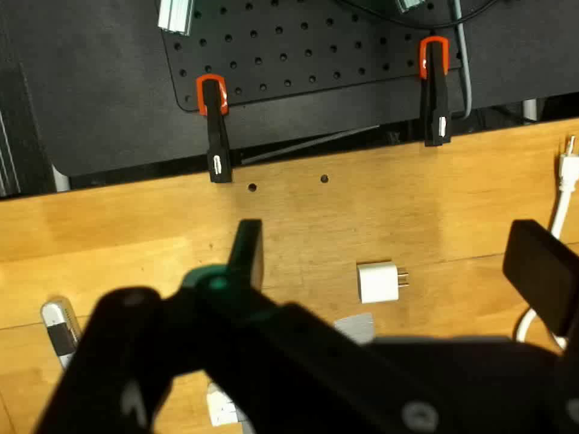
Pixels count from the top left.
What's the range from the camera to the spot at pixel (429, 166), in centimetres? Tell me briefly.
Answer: 49.8 cm.
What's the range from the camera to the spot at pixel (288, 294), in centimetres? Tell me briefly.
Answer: 52.5 cm.
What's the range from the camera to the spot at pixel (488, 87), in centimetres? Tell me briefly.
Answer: 47.7 cm.
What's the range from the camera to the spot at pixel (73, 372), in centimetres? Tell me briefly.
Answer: 8.6 cm.
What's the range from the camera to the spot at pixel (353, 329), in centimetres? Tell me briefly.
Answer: 53.3 cm.
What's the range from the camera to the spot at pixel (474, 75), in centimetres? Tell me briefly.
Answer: 47.5 cm.
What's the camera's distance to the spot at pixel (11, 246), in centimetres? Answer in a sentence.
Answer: The spot at pixel (11, 246) sits about 52.5 cm away.
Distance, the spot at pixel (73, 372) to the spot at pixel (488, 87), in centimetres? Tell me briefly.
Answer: Around 50.0 cm.
